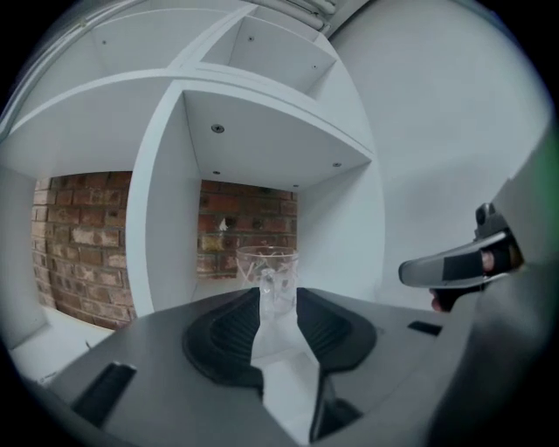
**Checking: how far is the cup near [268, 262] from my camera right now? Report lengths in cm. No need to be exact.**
15 cm

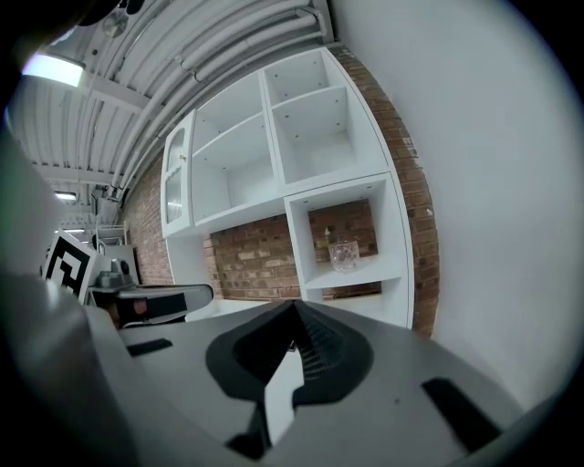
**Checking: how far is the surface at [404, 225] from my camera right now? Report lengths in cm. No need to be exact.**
28 cm

